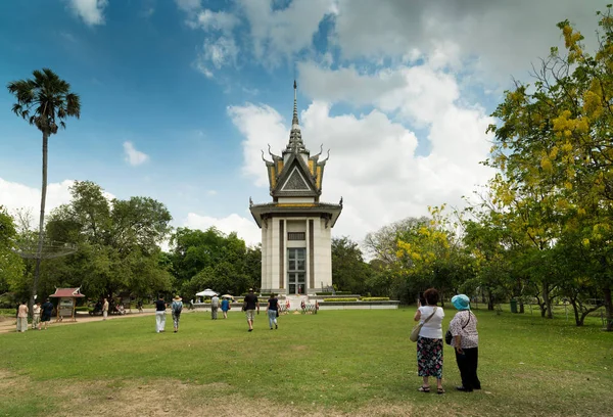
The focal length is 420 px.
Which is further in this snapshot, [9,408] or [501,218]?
[501,218]

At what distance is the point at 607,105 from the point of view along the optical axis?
11.3 m

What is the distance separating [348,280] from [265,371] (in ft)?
150

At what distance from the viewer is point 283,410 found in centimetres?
638

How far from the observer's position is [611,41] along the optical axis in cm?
1166

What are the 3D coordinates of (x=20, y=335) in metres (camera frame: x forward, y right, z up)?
(18.33, -12.33, -5.49)

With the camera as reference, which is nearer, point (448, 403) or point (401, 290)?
point (448, 403)

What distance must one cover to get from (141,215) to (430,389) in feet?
144

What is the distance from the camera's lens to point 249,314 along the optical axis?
55.0 ft

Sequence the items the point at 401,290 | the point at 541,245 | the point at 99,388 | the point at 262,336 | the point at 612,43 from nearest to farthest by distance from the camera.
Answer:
the point at 99,388, the point at 612,43, the point at 262,336, the point at 541,245, the point at 401,290

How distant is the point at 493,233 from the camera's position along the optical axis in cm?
2262

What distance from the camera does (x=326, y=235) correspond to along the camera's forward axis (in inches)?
1847

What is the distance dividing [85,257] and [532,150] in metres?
36.3

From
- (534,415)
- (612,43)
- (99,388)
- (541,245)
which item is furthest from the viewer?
(541,245)

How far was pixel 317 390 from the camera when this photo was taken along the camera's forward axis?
7332mm

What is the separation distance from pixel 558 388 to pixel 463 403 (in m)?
2.16

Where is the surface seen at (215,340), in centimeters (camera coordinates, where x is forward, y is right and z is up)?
(1388, -299, -433)

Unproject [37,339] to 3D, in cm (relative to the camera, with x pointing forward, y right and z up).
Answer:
(1602, -1016, -495)

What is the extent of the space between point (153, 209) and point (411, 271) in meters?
29.6

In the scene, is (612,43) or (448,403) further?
(612,43)

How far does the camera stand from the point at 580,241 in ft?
51.2

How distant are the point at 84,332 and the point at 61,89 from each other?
19.7 m

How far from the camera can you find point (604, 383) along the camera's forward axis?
787cm
